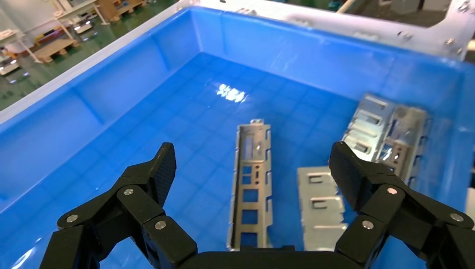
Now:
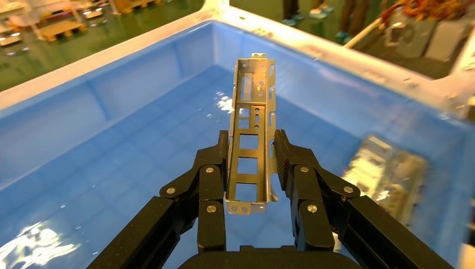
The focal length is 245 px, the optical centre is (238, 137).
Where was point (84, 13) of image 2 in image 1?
[75, 28]
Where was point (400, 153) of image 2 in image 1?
[397, 107]
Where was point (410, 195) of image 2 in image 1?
[413, 148]
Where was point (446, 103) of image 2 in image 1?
[444, 49]
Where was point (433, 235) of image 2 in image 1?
[438, 184]
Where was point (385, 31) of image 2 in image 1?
out of view
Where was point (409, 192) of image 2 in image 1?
[412, 145]
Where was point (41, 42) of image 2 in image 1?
[39, 65]
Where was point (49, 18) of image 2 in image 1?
[42, 40]
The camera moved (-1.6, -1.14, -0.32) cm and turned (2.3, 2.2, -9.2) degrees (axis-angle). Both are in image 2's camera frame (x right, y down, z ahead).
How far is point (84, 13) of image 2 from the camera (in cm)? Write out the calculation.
Match in image 1: (75, 28)
Lens distortion: small
Corrected for the turn = (75, 28) rotated by (-2.3, -2.2, 9.2) degrees = (84, 12)
Parallax in y = 12 - 13 = -1 px, too small to triangulate
Depth by eye ≈ 333.1 cm
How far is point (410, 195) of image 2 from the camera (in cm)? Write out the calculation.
Match in image 1: (413, 148)
Lens distortion: small
Corrected for the turn = (413, 148) rotated by (-2.3, -2.2, 9.2) degrees = (395, 184)
Parallax in x = 395 - 410 = -15 px
Pixels from centre = 395 - 238 = 157 px
Depth = (focal length · move right - pixels from centre · move ahead) / parallax = (245 · (-1.6) - 157 · (-0.32)) / (-15) = (-392 - (-50.24)) / (-15) = -341.76 / (-15) = 22.8 cm
